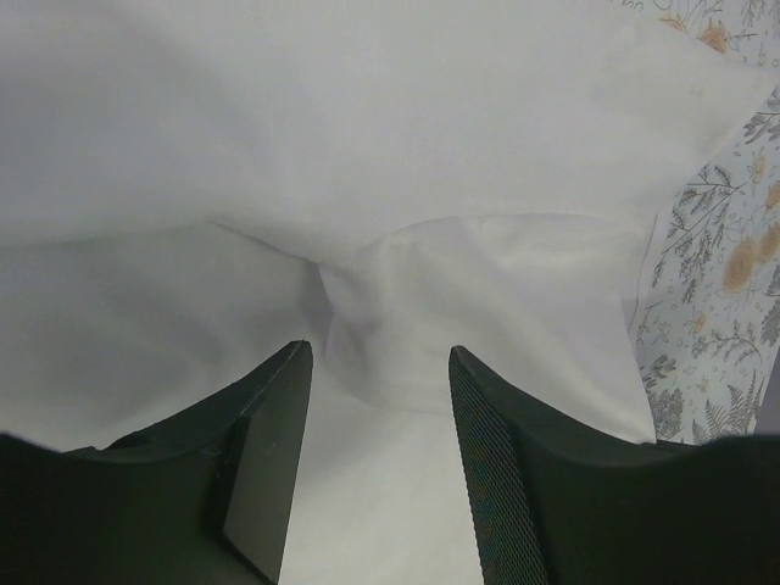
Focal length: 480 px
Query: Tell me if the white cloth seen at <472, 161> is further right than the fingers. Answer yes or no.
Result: yes
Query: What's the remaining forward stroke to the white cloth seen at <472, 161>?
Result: Around 0.083 metres to go.
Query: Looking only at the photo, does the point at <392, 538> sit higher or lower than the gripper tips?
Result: In the photo, the point at <392, 538> appears lower than the gripper tips.
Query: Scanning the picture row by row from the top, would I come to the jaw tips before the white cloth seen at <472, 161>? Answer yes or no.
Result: No.
